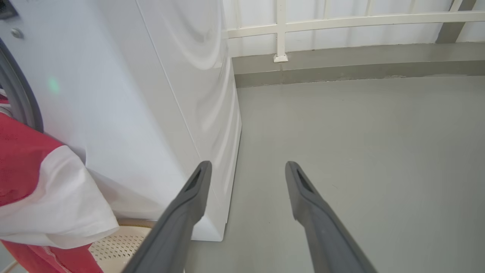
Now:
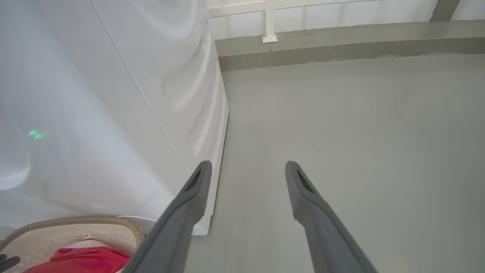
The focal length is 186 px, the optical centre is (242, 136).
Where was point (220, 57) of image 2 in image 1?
[235, 75]
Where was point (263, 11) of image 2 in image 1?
[275, 34]
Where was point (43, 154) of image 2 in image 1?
[99, 161]
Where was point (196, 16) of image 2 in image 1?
[220, 45]
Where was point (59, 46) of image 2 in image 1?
[139, 85]
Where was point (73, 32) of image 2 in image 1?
[147, 74]
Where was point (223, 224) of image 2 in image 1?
[236, 231]
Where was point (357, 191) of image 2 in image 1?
[363, 205]
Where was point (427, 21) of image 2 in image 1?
[433, 43]
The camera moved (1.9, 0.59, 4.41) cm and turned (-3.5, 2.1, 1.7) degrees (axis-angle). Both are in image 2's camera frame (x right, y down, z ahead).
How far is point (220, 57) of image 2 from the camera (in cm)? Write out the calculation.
Match in image 1: (235, 75)
Lens distortion: small
With the camera's turn undone = (235, 75) rotated by (3.5, -2.1, -1.7) degrees = (226, 62)
Disparity in x = 226 - 220 = 6 px, too small to triangulate
Depth by eye ≈ 87.8 cm
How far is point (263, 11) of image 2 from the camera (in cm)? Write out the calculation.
Match in image 1: (275, 34)
Lens distortion: small
With the camera's turn undone = (275, 34) rotated by (3.5, -2.1, -1.7) degrees = (266, 18)
Disparity in y = 18 - 11 = 7 px, too small to triangulate
Depth by eye ≈ 86.6 cm
